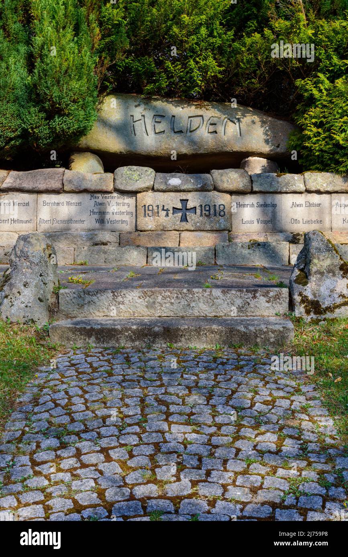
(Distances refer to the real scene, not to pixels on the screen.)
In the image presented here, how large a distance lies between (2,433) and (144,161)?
7.80m

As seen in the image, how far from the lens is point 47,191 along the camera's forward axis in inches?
320

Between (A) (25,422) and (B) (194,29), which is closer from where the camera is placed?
(A) (25,422)

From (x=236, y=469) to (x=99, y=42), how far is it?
29.5 ft

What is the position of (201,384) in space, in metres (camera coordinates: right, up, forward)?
(0.21, -0.82, 3.54)

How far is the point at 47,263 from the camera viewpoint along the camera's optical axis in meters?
4.85

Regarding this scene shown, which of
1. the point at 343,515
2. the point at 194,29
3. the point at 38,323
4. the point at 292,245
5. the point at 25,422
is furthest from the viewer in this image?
the point at 194,29

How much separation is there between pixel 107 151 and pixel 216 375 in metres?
6.80

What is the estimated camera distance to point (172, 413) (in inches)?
121

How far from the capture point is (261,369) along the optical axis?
383 cm

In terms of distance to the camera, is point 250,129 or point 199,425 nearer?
point 199,425

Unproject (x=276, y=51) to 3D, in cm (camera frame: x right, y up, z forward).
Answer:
(201, 447, 901)

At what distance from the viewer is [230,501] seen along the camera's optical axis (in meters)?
2.22

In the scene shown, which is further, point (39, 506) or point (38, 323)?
point (38, 323)

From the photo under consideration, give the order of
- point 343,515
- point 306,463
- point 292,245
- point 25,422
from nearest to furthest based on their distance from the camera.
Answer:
1. point 343,515
2. point 306,463
3. point 25,422
4. point 292,245

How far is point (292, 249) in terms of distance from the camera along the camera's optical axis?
25.5ft

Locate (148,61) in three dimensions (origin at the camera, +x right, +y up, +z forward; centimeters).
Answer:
(-51, 435, 916)

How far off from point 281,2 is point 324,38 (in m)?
1.81

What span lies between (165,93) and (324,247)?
21.0ft

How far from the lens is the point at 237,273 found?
20.9ft

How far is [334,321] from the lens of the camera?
4570mm

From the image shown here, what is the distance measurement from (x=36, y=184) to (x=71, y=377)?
5.25 meters

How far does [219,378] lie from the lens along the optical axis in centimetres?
364
